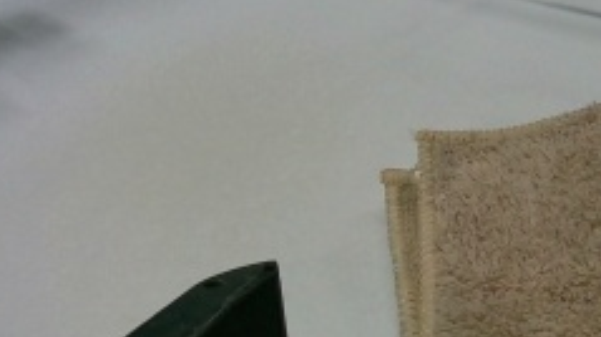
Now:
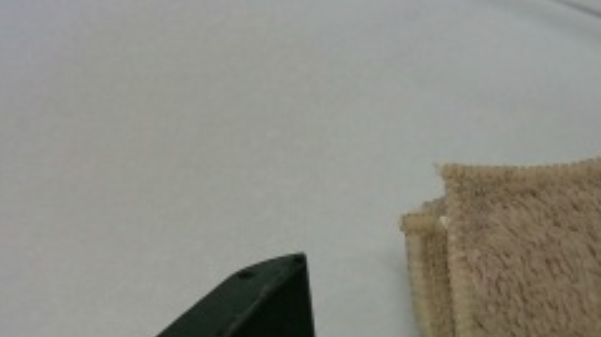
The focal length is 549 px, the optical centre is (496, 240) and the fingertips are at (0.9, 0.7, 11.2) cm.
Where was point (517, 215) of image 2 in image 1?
[478, 166]
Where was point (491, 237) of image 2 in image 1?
[456, 184]
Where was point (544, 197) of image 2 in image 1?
[502, 151]
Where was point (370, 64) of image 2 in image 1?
[377, 69]
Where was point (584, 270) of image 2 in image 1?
[528, 201]
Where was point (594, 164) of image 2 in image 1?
[546, 121]
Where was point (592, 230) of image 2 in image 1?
[538, 171]
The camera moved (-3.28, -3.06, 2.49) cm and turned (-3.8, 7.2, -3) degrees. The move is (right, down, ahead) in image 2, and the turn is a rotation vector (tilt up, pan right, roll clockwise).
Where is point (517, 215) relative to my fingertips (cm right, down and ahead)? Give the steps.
Same point in image 1: (478, 166)
Lens distortion: small
Corrected for the turn = (478, 166) rotated by (3.8, -7.2, 3) degrees = (413, 125)
Disparity in x = 413 − 517 = -104 px
Pixels from centre = 413 − 496 = -83 px
Depth = (focal length × move right − pixels from centre × move ahead) ÷ disparity = (549 × (-3.28) − (-83) × 2.49) ÷ (-104) = (-1800.72 − (-206.67)) ÷ (-104) = -1594.05 ÷ (-104) = 15.3 cm
Right of the camera = (x − centre x) × depth ÷ focal length = (517 − 496) × 15.3 ÷ 549 = 0.6 cm
Down from the camera = (y − centre y) × depth ÷ focal length = (215 − 240) × 15.3 ÷ 549 = -0.7 cm
Offset = (right, down, depth) − fingertips = (0.6, -0.7, 15.3) − (0.9, 0.7, 11.2) = (-0.3, -1.4, 4.1) cm
Is that point where the fingertips would close? no
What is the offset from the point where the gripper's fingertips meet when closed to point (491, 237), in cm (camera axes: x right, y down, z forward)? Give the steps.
Same point in image 1: (456, 184)
Lens distortion: small
Corrected for the turn = (456, 184) rotated by (3.8, -7.2, 3) degrees = (389, 142)
Disparity in x = 389 − 491 = -102 px
Pixels from centre = 389 − 496 = -107 px
Depth = (focal length × move right − pixels from centre × move ahead) ÷ disparity = (549 × (-3.28) − (-107) × 2.49) ÷ (-102) = (-1800.72 − (-266.43)) ÷ (-102) = -1534.29 ÷ (-102) = 15.0 cm
Right of the camera = (x − centre x) × depth ÷ focal length = (491 − 496) × 15.0 ÷ 549 = -0.1 cm
Down from the camera = (y − centre y) × depth ÷ focal length = (237 − 240) × 15.0 ÷ 549 = -0.1 cm
Offset = (right, down, depth) − fingertips = (-0.1, -0.1, 15.0) − (0.9, 0.7, 11.2) = (-1.0, -0.8, 3.8) cm
Is that point where the fingertips would close? no
